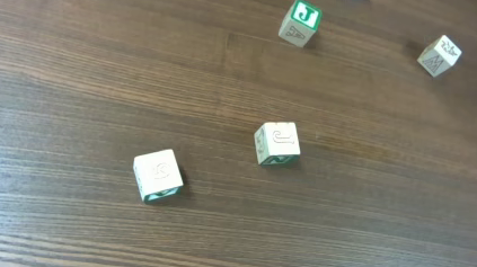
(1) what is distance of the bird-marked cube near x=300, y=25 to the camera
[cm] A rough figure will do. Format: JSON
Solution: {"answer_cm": 36}
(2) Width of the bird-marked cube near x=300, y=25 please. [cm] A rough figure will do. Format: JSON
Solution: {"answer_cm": 3}
